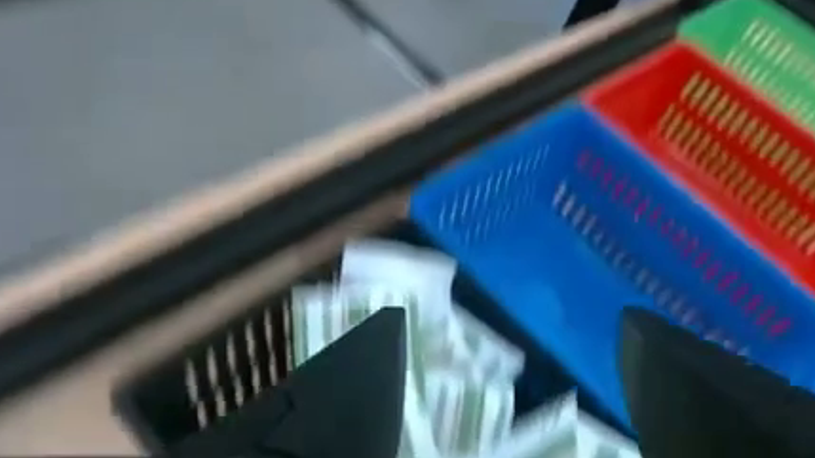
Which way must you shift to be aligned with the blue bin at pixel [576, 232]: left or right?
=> Right
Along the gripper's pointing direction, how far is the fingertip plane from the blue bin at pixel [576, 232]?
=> Roughly 0.197 meters
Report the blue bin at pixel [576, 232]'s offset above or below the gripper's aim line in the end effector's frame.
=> 0.052 meters down
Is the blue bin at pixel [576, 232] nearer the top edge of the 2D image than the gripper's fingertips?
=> Yes
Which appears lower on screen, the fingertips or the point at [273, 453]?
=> The point at [273, 453]
